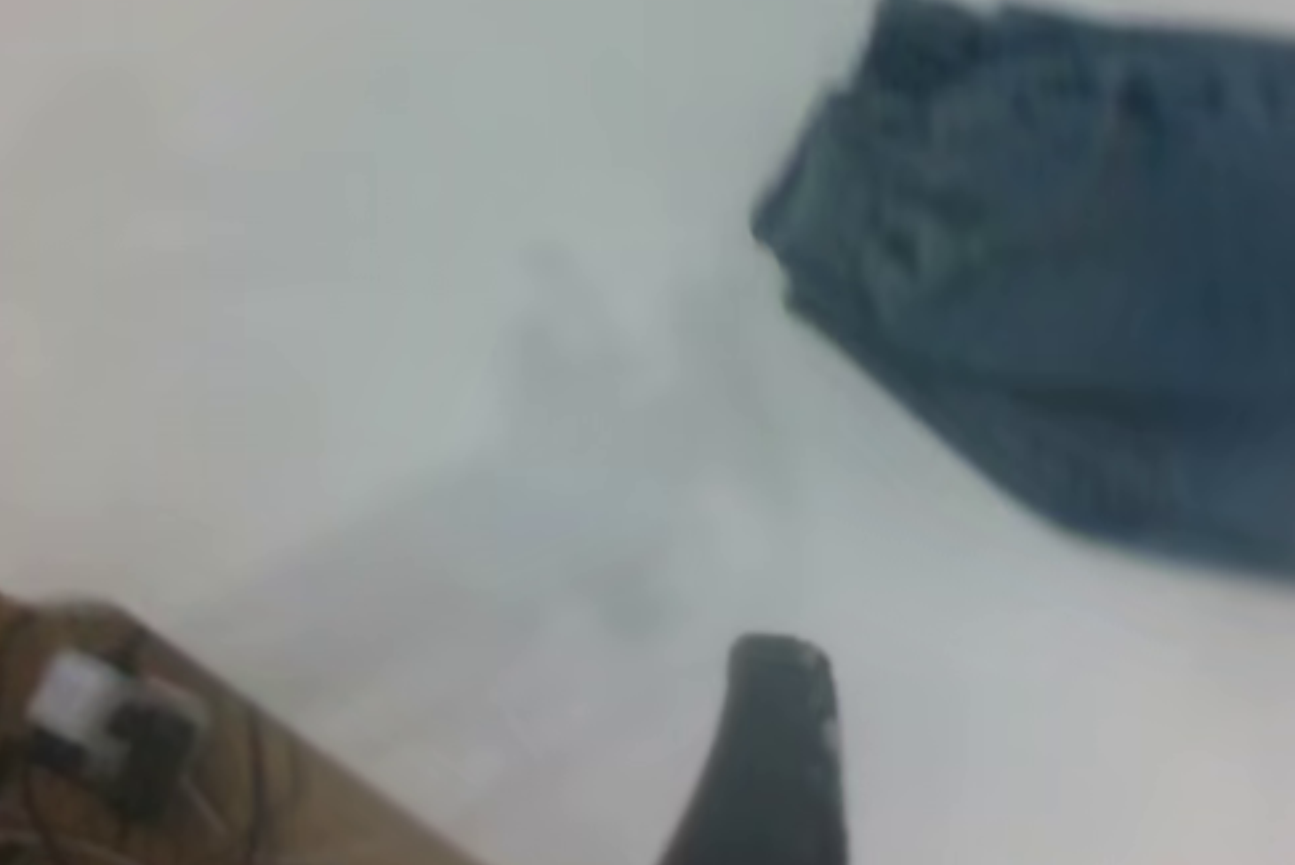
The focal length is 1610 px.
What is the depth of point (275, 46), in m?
0.841
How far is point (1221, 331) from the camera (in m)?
0.569
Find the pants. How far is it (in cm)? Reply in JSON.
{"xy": [1176, 302], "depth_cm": 57.7}
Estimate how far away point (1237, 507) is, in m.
0.557
